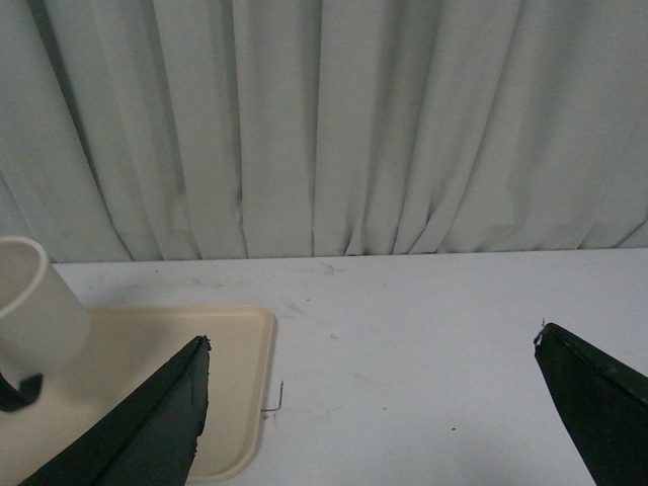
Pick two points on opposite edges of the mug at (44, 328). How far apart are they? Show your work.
Physical size ≈ 9.8 cm
Edges: (44, 250), (44, 375)
Size in the image = 375 - 250 = 125 px
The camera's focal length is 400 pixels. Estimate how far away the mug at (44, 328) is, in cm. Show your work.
Distance from the camera = focal length · physical size / size in the image = 400 · 9.8 / 125 = 31.4 cm
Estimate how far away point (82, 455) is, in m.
0.06
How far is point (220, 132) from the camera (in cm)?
47.9
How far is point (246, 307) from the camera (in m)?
0.51
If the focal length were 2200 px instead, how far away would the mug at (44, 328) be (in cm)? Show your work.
Distance from the camera = focal length · physical size / size in the image = 2200 · 9.8 / 125 = 172.5 cm
